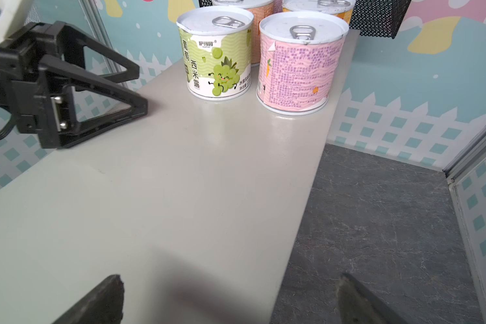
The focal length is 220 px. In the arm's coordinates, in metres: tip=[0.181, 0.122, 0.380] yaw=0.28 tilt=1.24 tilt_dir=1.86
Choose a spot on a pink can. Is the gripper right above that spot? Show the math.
Pink can: at (299, 63)
Going straight down, the gripper lands at: (229, 305)
Gap right in the image ~ 0.061 m
Gap up in the image ~ 0.150 m
Image right, in the arm's axes = (cos(yaw), sin(yaw)) = (cos(0.28), sin(0.28)) = (0.961, 0.276)
Image up, in the arm's axes = (-sin(yaw), cos(yaw)) = (-0.276, 0.961)
Move = gap right * image right + gap up * image up = 0.061 * (0.961, 0.276) + 0.150 * (-0.276, 0.961) = (0.017, 0.161) m
Goal = tip + move = (0.181, 0.122) + (0.017, 0.161) = (0.198, 0.283) m
Distance to move = sqrt(0.017**2 + 0.161**2) = 0.162 m
Lined up (within 0.02 m)? 0.162 >= 0.02, so no
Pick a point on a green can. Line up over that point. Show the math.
Green can: at (215, 52)
Going straight down, the gripper lands at: (229, 305)
Gap right in the image ~ -0.009 m
Gap up in the image ~ 0.178 m
Image right, in the arm's axes = (cos(yaw), sin(yaw)) = (cos(0.28), sin(0.28)) = (0.961, 0.276)
Image up, in the arm's axes = (-sin(yaw), cos(yaw)) = (-0.276, 0.961)
Move = gap right * image right + gap up * image up = -0.009 * (0.961, 0.276) + 0.178 * (-0.276, 0.961) = (-0.058, 0.169) m
Goal = tip + move = (0.181, 0.122) + (-0.058, 0.169) = (0.123, 0.291) m
Distance to move = sqrt((-0.058)**2 + 0.169**2) = 0.179 m
Lined up before the move (within 0.02 m)? 0.179 >= 0.02, so no
